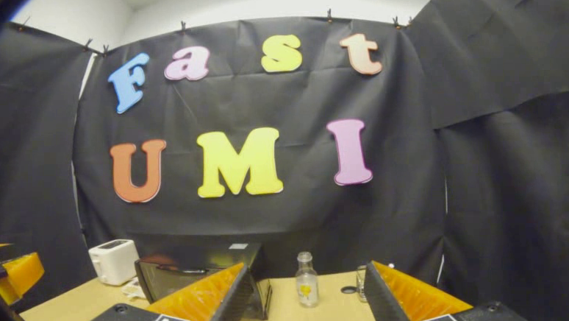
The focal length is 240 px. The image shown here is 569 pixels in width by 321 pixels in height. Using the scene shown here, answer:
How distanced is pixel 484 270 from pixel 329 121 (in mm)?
952

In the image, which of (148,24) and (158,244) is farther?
(148,24)

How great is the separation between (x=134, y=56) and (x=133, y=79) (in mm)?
208

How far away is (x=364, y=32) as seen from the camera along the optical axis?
1.04 meters

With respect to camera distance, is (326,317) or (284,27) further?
(284,27)

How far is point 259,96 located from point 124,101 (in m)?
0.72

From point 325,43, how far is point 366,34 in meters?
0.24

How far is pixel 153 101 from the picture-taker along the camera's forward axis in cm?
98.0

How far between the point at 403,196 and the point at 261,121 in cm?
71.0

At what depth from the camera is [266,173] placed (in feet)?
3.12

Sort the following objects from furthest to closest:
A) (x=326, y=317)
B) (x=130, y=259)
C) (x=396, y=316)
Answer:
(x=130, y=259) → (x=326, y=317) → (x=396, y=316)

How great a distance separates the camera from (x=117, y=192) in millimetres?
904

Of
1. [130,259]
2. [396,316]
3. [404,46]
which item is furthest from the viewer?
[404,46]

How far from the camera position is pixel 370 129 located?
0.95 metres

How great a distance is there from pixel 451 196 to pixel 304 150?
67.6cm

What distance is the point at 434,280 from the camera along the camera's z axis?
0.81 metres

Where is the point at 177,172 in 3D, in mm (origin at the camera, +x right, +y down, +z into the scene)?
(-458, 52, 934)

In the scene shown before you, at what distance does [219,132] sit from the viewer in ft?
3.19

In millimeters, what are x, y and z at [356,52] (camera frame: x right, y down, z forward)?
(340, -613, 1020)

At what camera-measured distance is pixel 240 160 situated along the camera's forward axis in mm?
956

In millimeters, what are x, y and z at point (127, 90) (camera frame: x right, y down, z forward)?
(-827, -424, 985)

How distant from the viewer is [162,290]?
472mm
